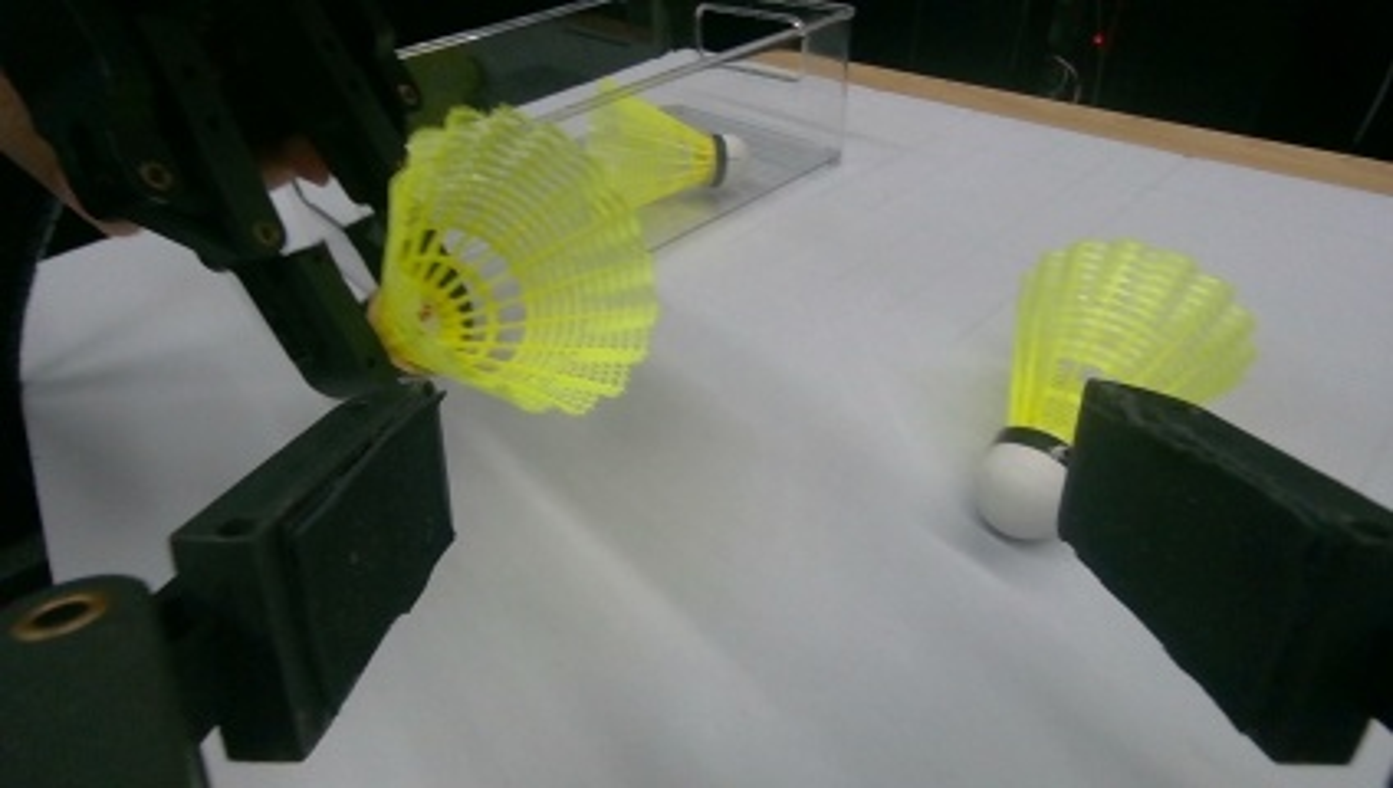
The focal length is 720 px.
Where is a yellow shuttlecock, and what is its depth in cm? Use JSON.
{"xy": [514, 303], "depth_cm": 17.5}
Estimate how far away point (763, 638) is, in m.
0.177
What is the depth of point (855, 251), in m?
0.319
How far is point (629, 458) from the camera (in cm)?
23.0
